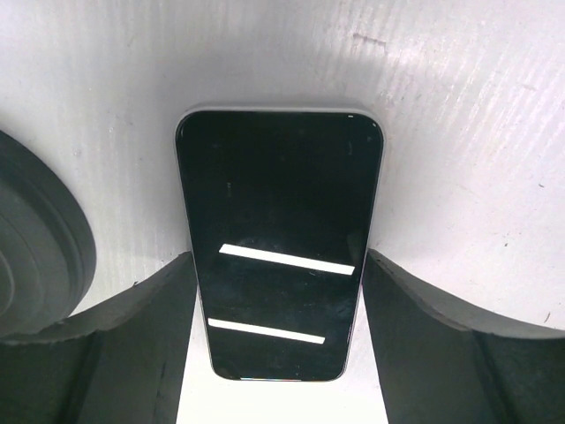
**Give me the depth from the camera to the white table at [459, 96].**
5 inches

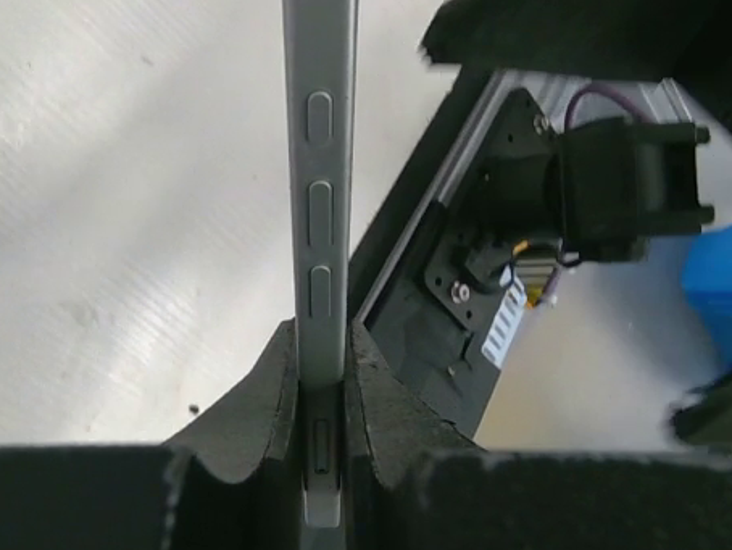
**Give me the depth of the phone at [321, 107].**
3 inches

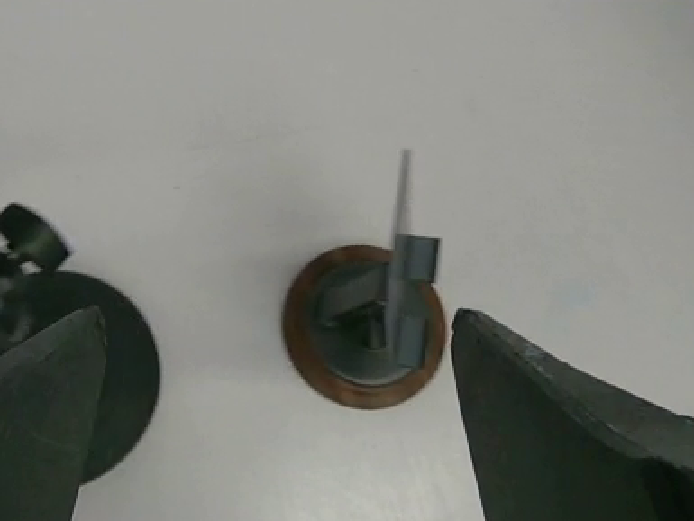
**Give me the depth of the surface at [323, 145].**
17 inches

